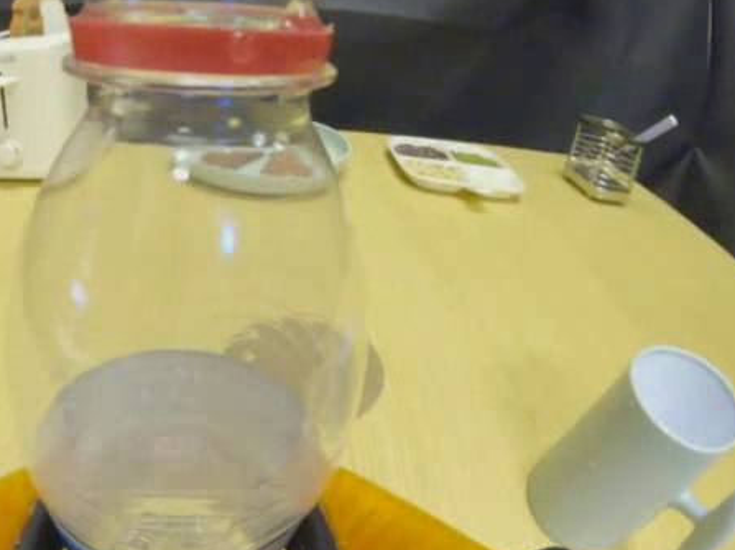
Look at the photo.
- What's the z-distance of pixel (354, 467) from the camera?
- 22.9 centimeters
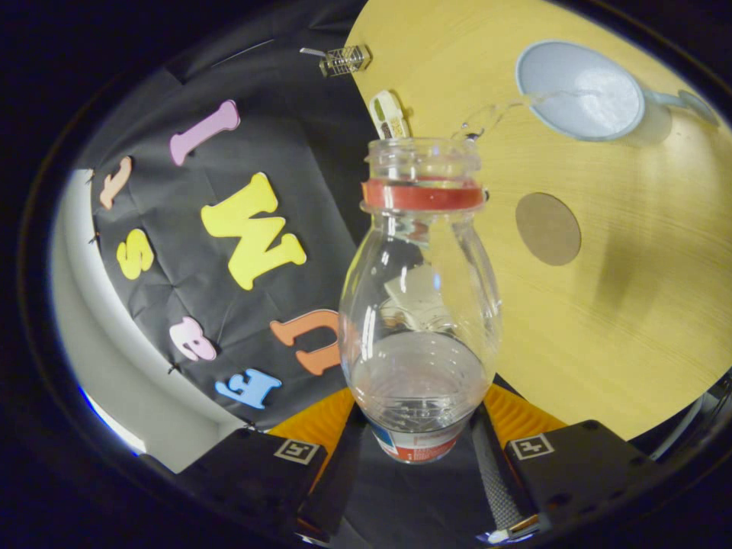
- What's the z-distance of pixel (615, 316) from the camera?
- 14.6 centimeters
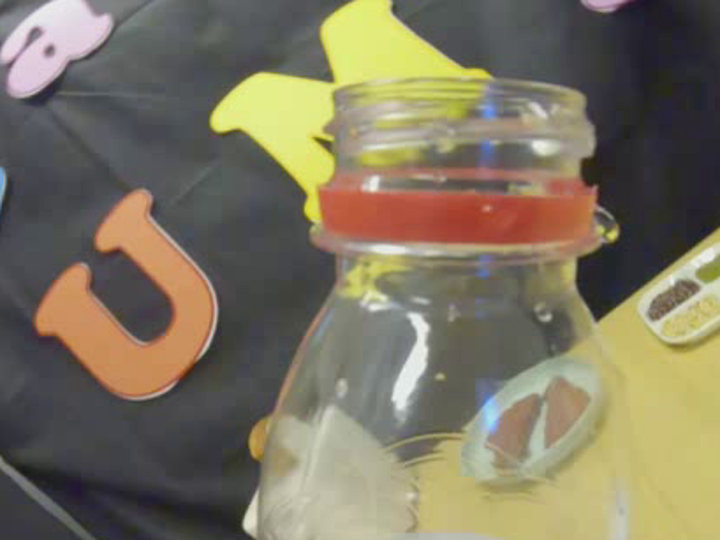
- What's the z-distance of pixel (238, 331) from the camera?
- 81.8 centimeters
